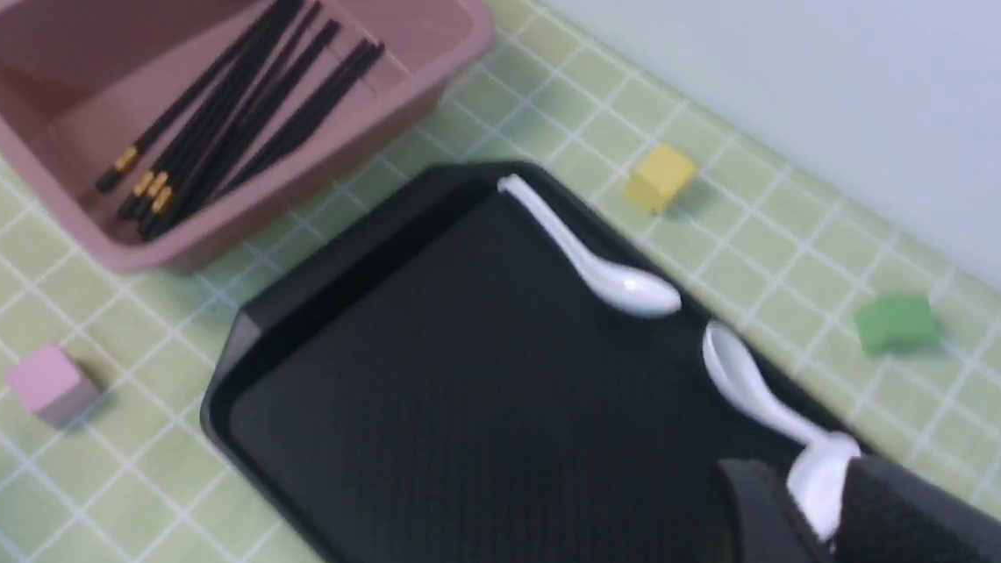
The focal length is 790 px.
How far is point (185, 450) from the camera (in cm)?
49.7
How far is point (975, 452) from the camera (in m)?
0.53
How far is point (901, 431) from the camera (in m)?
0.53
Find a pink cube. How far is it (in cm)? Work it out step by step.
Position in the image: (46, 387)
Opposite edges: (24, 358), (82, 419)
Apparent span = √((82 - 24)² + (419 - 358)²) = 84 px
True span ≈ 5.1 cm
Depth = focal length × true span / apparent span = 790 × 5.1 / 84 = 48.0 cm
